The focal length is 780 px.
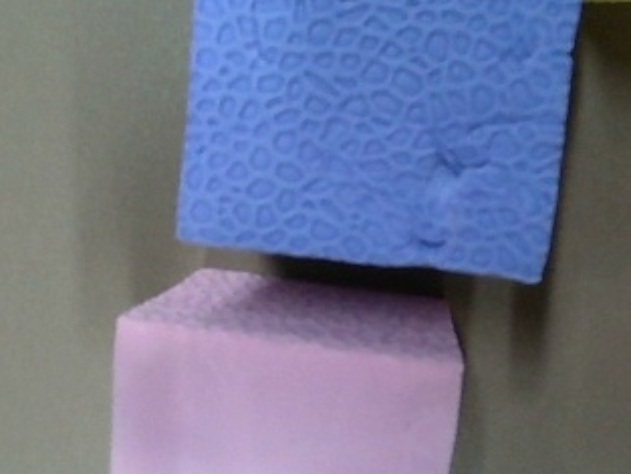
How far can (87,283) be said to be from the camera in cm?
19.3

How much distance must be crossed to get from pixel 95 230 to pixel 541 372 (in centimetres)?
11.2

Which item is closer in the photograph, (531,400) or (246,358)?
(246,358)

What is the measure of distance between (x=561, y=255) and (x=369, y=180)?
0.249ft

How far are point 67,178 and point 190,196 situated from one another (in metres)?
0.078

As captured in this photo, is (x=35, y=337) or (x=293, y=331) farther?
(x=35, y=337)

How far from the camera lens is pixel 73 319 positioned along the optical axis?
19.4 cm

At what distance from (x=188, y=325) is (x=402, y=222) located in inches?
1.59

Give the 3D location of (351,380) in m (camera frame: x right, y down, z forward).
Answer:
(0.006, 0.024, 0.128)

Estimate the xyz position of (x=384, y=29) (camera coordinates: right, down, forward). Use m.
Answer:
(0.010, -0.031, 0.120)

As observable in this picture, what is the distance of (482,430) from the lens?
18.6 cm

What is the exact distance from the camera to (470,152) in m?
0.120

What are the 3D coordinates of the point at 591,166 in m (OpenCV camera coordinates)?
(0.062, -0.016, 0.177)

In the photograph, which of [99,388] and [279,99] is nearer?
[279,99]

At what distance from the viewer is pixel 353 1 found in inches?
4.73

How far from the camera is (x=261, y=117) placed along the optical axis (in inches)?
4.85

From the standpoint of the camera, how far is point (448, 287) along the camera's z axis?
18.3 centimetres

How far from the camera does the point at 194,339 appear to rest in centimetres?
13.1

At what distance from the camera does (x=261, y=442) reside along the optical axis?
0.131 m

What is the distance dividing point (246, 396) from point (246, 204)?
0.106 ft
